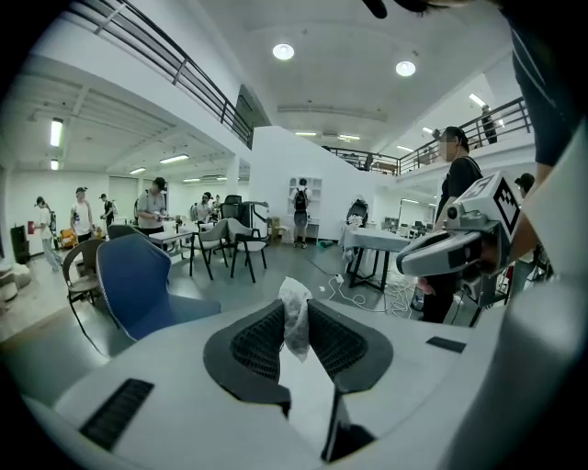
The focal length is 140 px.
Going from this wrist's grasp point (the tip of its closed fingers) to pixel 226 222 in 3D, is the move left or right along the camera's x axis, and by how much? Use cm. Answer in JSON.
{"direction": "left", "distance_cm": 96.9}

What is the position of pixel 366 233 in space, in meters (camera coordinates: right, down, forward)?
(0.920, 0.028, 1.669)

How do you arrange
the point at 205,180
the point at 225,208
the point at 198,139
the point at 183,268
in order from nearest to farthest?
1. the point at 183,268
2. the point at 225,208
3. the point at 198,139
4. the point at 205,180

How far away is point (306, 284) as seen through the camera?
1.926m

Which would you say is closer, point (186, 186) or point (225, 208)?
point (225, 208)

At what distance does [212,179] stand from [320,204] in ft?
18.217

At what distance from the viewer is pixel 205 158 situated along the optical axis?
4062 millimetres

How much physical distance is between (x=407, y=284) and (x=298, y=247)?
267.5 centimetres

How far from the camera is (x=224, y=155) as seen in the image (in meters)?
4.005

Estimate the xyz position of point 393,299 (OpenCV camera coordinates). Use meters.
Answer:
(1.303, 0.903, 1.487)

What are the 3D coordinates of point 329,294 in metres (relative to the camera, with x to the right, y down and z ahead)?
(0.453, 0.827, 1.696)

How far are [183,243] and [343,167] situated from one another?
5089mm

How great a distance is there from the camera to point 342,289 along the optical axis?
1806mm

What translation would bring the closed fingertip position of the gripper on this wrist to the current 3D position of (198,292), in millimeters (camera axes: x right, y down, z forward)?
(-1194, 702, 1318)

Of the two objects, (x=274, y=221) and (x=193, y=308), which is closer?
(x=193, y=308)

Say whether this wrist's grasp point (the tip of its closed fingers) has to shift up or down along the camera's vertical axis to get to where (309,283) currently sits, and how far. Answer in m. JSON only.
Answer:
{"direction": "down", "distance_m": 0.713}

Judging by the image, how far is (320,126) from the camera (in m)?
7.040

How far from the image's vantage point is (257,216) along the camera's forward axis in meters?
3.366

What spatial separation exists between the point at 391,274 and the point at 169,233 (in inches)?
164.75

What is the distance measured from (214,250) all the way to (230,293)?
1.656m

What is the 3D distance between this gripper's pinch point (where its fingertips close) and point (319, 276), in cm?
219.7

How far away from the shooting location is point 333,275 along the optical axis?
86.86 inches

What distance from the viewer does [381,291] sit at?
5.522 feet

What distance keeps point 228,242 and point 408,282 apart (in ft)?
12.019

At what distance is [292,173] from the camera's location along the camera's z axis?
168.67 inches

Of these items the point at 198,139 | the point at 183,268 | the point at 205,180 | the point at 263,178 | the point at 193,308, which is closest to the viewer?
the point at 193,308

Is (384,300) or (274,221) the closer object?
(384,300)
